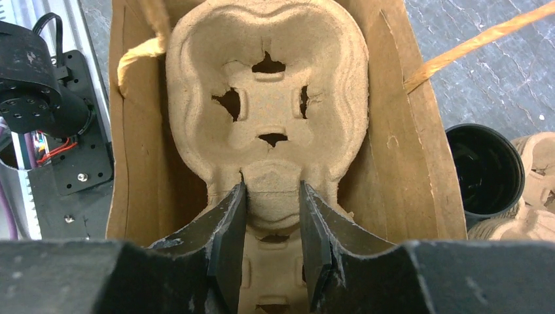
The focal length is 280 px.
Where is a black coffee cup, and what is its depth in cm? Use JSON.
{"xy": [486, 157], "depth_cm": 28.9}
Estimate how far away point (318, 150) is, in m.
0.165
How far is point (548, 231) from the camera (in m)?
0.285
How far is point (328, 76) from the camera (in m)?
0.158
